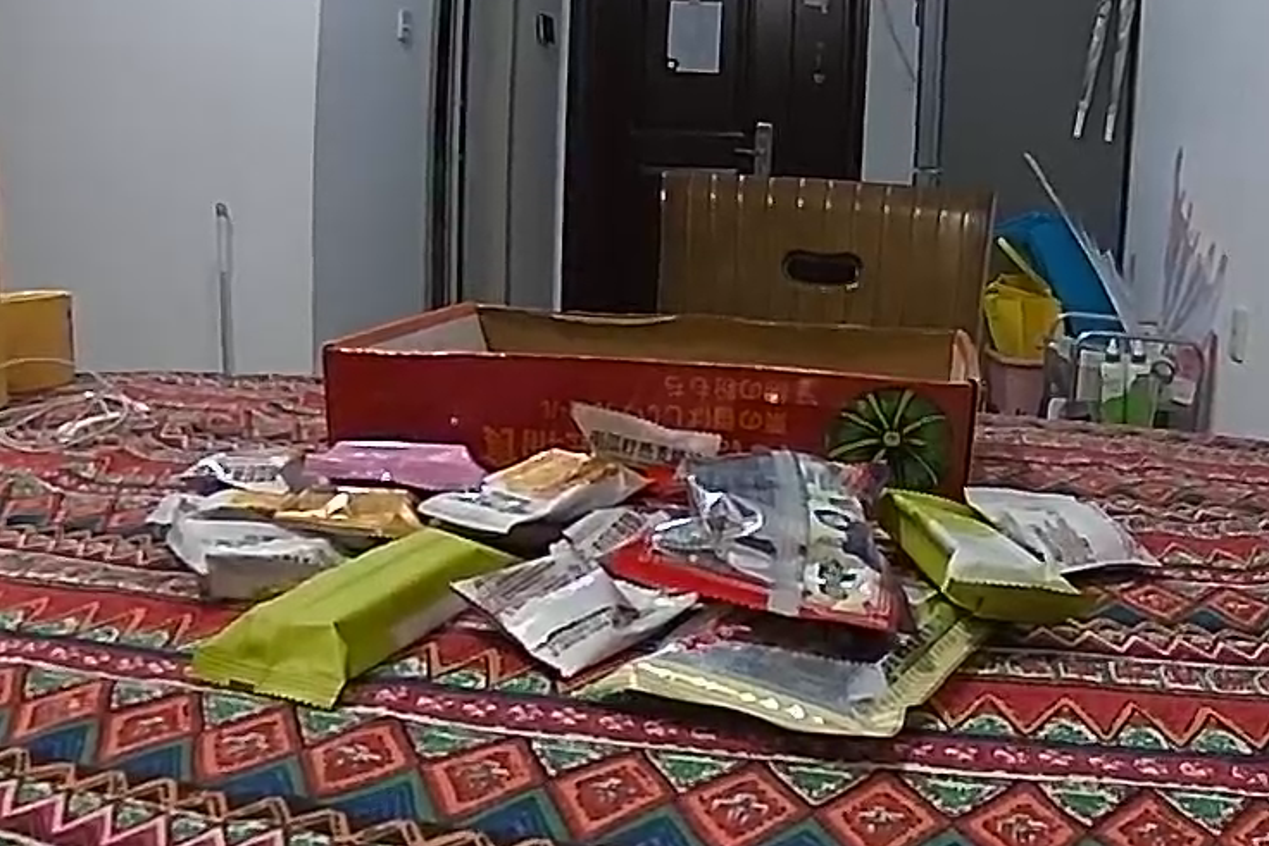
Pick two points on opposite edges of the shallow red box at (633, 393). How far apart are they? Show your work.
True span ≈ 32.2 cm
Edge pixels: (325, 376), (976, 413)
Span in the image = √((976 - 325)² + (413 - 376)²) = 652 px
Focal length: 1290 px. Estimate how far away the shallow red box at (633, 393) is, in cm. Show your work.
Depth = focal length · true span / span in the image = 1290 · 32.2 / 652 = 63.7 cm
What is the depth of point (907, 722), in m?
0.386
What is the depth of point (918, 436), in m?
0.588
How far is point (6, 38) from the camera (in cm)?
283.0
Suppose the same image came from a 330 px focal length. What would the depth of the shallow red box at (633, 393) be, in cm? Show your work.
Depth = focal length · true span / span in the image = 330 · 32.2 / 652 = 16.3 cm
